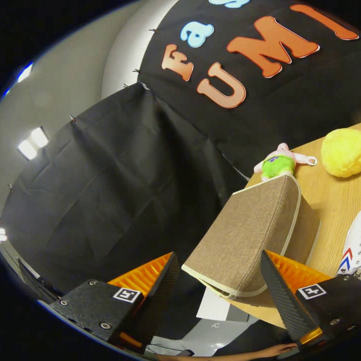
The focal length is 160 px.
As for the counter at (344, 200) and the small plush toy at (280, 163), the farther away is the small plush toy.
The storage box at (311, 233) is at a depth of 0.233 m.
Measured from the camera, pixel (189, 158) is 1.190 m away.
Measured from the camera, pixel (253, 138) is 0.943 m away.
The yellow ball at (346, 152) sits 0.226 m from the camera.
